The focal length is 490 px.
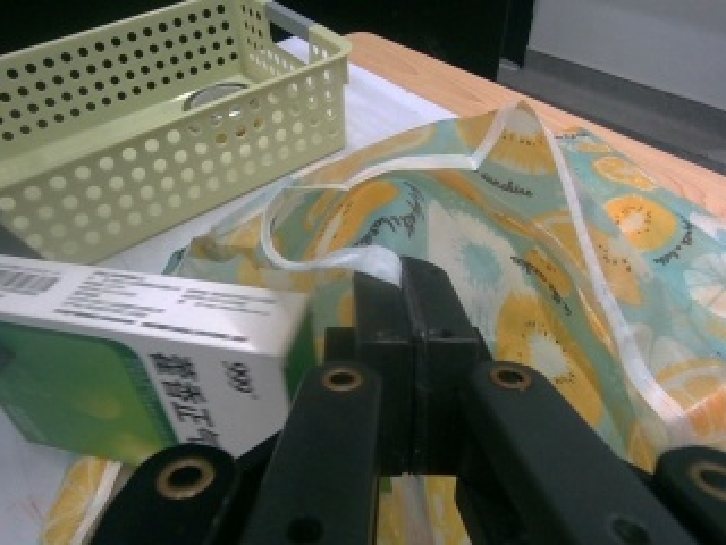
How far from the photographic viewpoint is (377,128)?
434mm

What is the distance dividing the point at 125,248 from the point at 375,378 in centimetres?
32.3

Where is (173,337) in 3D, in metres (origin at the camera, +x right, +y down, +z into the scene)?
(-0.058, 0.020, 0.148)

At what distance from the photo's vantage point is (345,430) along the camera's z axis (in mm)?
61

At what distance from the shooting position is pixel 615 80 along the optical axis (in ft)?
5.34

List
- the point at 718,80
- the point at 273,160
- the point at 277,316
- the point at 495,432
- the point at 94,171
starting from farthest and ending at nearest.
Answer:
1. the point at 718,80
2. the point at 273,160
3. the point at 94,171
4. the point at 277,316
5. the point at 495,432

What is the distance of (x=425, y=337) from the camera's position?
8.1 cm

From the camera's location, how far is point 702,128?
4.910 feet

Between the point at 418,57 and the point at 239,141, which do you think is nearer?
the point at 239,141

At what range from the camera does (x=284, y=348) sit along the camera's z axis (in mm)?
138

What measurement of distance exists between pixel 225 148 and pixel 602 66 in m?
1.69

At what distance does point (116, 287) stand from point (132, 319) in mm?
17

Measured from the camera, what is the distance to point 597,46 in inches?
64.00

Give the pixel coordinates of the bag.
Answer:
[552,248]

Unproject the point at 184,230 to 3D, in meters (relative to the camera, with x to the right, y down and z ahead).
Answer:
(-0.130, -0.031, 0.356)

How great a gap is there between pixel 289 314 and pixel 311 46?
12.49 inches

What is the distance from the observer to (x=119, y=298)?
0.524 feet

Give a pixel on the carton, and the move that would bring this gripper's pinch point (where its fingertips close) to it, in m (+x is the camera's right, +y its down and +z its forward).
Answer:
(114,341), offset (-0.085, 0.016, 0.041)

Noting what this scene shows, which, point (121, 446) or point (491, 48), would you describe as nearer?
point (121, 446)
